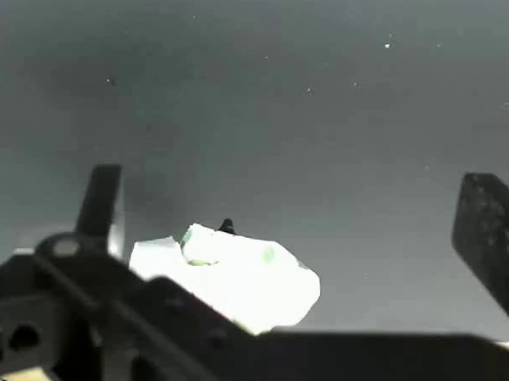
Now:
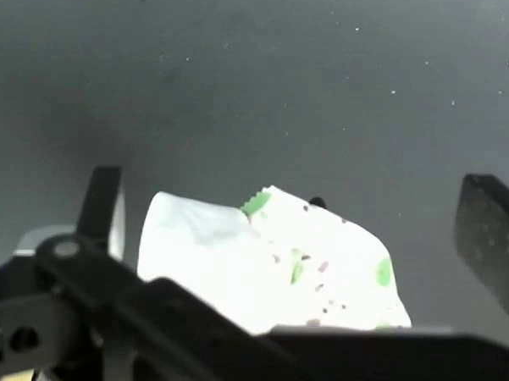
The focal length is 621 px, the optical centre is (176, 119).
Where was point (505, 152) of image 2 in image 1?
[406, 102]
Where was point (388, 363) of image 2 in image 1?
on the gripper
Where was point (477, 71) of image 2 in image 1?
[363, 55]
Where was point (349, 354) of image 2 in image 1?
on the gripper
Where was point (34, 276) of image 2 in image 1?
on the gripper
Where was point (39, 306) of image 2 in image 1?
on the gripper
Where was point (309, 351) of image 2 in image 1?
on the gripper
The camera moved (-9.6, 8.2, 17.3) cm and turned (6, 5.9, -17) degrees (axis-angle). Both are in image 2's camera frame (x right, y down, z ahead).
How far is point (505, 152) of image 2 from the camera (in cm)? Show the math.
Match in image 1: (406, 102)
Lens distortion: small
Corrected for the turn = (406, 102) rotated by (-6, -5.9, 17) degrees = (324, 223)
Disparity in x = 324 - 505 = -181 px
Pixels from centre = 324 - 176 = 148 px
Depth = (focal length × move right - pixels from centre × move ahead) / disparity = (621 × (-9.6) - 148 × 17.3) / (-181) = (-5961.6 - 2560.4) / (-181) = -8522 / (-181) = 47.1 cm
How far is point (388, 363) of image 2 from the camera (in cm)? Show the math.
Match in image 1: it moves with the camera, so can't triangulate
Depth by eye ≈ 8.9 cm
